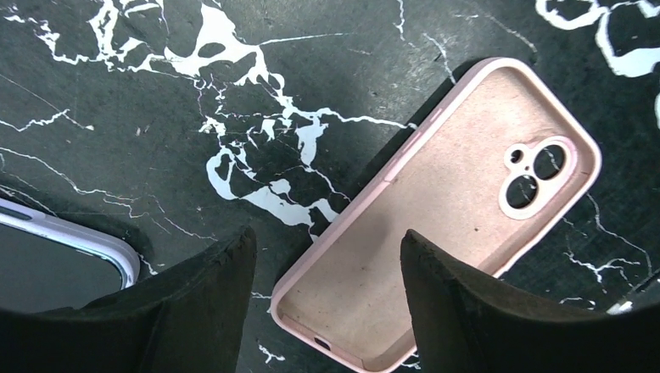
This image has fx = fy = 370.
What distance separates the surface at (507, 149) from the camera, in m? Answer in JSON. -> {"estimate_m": 0.158}
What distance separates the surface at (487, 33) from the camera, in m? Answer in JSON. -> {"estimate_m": 0.143}
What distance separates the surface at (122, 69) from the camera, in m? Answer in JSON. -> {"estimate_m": 0.135}
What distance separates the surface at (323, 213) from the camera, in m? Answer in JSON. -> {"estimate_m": 0.163}
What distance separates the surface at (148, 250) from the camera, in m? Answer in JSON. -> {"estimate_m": 0.161}
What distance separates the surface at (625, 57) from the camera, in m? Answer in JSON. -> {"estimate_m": 0.152}
